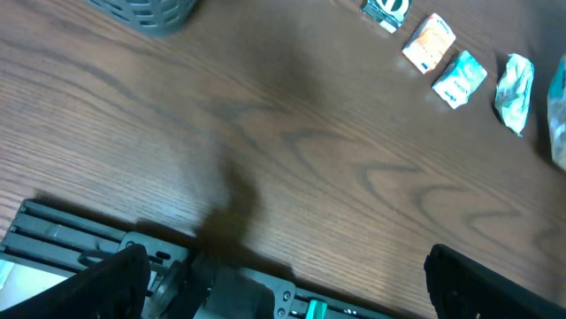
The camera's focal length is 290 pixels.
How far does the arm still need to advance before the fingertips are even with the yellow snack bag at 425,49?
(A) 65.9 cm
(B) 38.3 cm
(B)

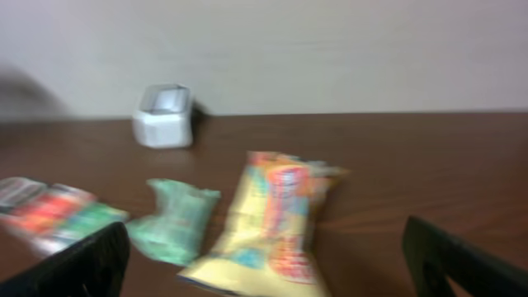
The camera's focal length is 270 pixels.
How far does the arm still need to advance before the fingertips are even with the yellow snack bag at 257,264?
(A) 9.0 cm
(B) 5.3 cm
(A)

